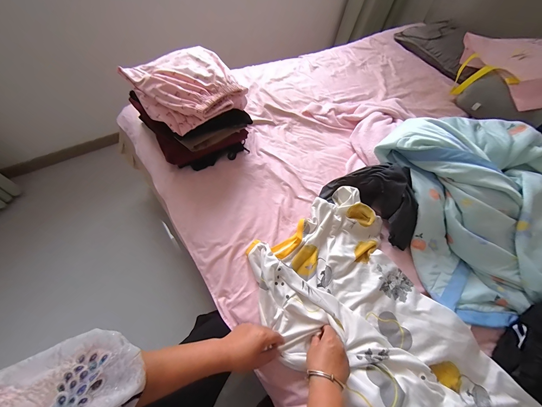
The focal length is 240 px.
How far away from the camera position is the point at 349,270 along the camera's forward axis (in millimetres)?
615

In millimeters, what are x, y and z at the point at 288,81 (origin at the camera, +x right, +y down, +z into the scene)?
(74, -503, 1003)

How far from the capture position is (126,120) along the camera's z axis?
2.742 feet

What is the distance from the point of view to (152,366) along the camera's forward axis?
36.5 cm

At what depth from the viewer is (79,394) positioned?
0.293 m

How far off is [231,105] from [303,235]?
39.5 centimetres

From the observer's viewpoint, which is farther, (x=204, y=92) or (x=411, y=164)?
(x=411, y=164)

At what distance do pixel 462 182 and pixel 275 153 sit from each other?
1.710 ft

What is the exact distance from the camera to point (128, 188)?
119.4 centimetres

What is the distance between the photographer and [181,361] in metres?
0.389

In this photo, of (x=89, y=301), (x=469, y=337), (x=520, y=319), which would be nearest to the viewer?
(x=469, y=337)

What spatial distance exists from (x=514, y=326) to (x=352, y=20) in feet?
6.140

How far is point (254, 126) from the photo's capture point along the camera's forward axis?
0.846m

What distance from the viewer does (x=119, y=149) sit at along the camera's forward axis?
41.14 inches

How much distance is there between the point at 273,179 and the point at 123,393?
22.40 inches

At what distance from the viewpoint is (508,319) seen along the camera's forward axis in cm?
59.5

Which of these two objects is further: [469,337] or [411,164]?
[411,164]

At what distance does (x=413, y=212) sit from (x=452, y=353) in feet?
1.047

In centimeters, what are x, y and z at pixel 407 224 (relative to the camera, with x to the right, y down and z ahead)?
(36.1, 5.5, 64.4)

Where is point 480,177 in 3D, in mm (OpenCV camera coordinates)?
(536, -65, 621)

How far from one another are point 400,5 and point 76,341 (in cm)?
239.6

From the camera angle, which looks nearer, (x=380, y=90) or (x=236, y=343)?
(x=236, y=343)

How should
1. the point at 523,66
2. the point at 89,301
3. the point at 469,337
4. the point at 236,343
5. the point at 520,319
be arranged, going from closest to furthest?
the point at 236,343, the point at 469,337, the point at 520,319, the point at 523,66, the point at 89,301
